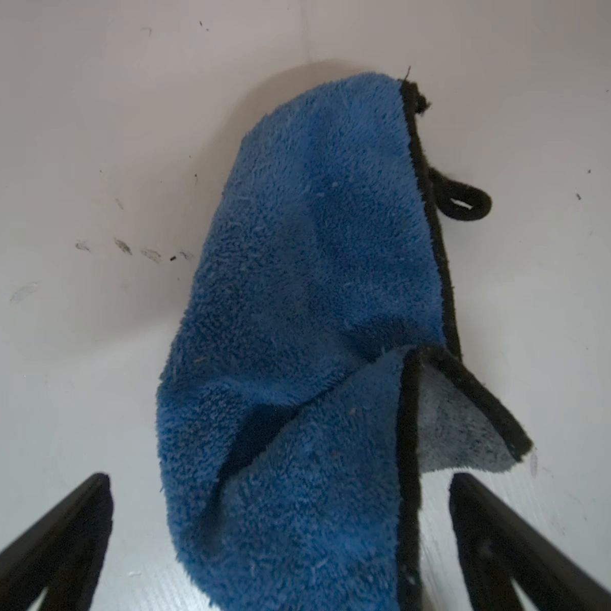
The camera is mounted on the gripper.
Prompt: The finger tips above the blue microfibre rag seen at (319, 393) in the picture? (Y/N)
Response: N

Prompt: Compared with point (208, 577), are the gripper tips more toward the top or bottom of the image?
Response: top

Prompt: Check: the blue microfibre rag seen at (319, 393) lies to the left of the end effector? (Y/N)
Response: N

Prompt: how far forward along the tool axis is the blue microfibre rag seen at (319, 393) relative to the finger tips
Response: 4.1 cm

